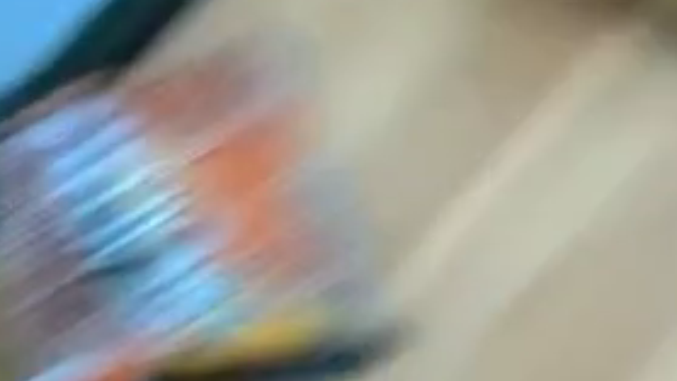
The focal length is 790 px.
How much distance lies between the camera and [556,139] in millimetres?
297

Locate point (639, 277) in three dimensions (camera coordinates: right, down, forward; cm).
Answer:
(10.8, 3.1, 27.1)

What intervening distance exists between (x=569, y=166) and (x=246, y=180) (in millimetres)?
120

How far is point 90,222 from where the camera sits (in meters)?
0.28

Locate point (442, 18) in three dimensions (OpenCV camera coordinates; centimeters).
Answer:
(4.3, -6.9, 32.6)

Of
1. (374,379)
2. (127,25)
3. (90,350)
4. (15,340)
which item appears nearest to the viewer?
(90,350)

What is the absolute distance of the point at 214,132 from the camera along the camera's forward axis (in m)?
0.31

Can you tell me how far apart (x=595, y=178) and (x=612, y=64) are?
0.05 meters

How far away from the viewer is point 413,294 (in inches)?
11.25

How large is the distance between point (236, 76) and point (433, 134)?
8.4 centimetres

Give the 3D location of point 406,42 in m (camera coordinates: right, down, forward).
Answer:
(0.028, -0.059, 0.325)

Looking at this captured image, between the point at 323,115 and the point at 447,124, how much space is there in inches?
1.95

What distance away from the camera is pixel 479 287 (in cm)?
28.2

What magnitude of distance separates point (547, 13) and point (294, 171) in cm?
11.9

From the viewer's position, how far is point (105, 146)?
0.974ft

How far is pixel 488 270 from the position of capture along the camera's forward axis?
11.16 inches

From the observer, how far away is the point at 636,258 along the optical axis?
0.27m

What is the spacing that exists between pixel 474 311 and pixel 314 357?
0.197 ft

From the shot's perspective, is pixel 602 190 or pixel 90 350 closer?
pixel 90 350

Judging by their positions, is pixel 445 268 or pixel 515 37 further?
pixel 515 37

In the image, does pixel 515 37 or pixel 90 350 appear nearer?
pixel 90 350

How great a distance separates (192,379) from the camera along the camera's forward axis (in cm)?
25.7

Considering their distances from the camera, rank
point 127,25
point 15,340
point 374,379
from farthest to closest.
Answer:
point 127,25 → point 15,340 → point 374,379
